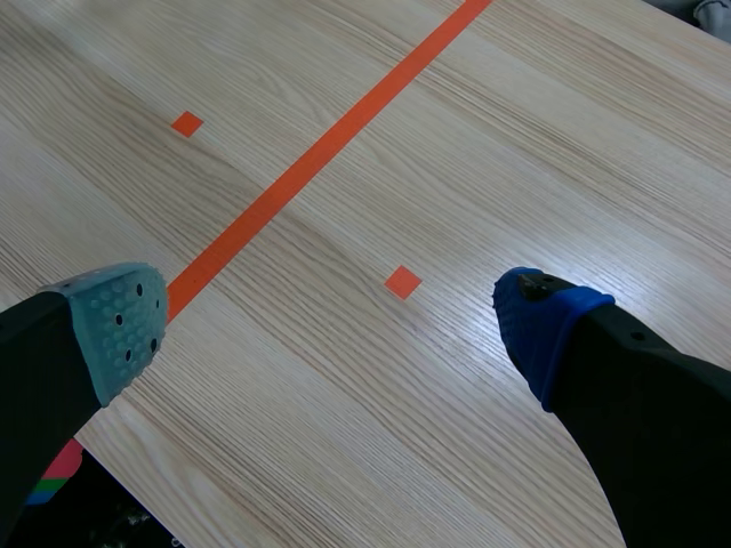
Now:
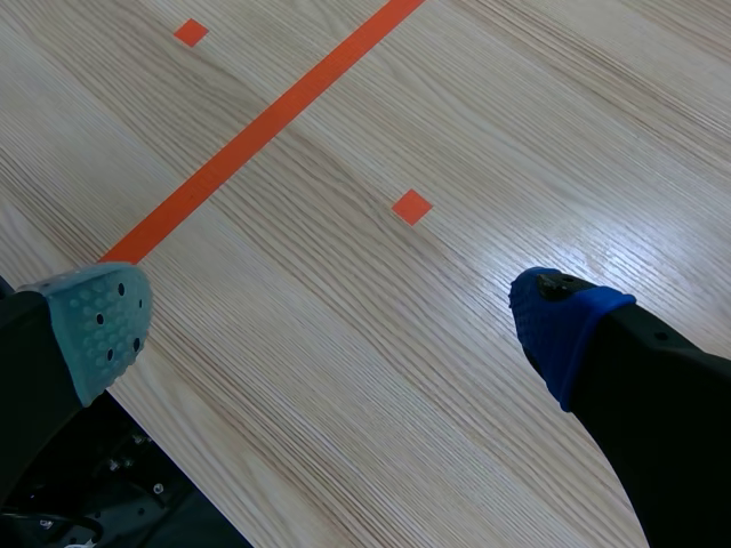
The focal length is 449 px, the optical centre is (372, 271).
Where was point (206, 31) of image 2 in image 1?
[201, 122]
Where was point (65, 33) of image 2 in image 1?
[66, 128]
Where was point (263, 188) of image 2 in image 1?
[262, 271]
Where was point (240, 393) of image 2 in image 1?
[251, 473]
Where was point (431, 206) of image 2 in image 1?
[420, 280]
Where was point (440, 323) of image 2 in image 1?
[436, 392]
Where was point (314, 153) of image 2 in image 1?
[309, 235]
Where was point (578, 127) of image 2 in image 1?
[546, 201]
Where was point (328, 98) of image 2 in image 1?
[319, 182]
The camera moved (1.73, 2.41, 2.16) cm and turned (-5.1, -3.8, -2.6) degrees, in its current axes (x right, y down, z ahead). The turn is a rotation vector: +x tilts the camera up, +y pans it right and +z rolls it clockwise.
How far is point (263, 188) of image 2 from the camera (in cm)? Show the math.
Match in image 1: (262, 271)
Lens distortion: small
Corrected for the turn = (262, 271) rotated by (5.1, 3.8, 2.6) degrees = (294, 227)
Disparity in y = 227 - 188 = 39 px
Pixels from centre = 227 - 271 = -44 px
Depth = (focal length × move down - pixels from centre × move ahead) / disparity = (449 × 2.41 - (-44) × 2.16) / 39 = (1082.09 - (-95.04)) / 39 = 1177.13 / 39 = 30.2 cm
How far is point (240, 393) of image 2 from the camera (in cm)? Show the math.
Match in image 1: (251, 473)
Lens distortion: small
Corrected for the turn = (251, 473) rotated by (5.1, 3.8, 2.6) degrees = (278, 419)
Disparity in x = 278 - 240 = 38 px
Pixels from centre = 278 - 372 = -94 px
Depth = (focal length × move right - pixels from centre × move ahead) / disparity = (449 × 1.73 - (-94) × 2.16) / 38 = (776.77 - (-203.04)) / 38 = 979.81 / 38 = 25.8 cm
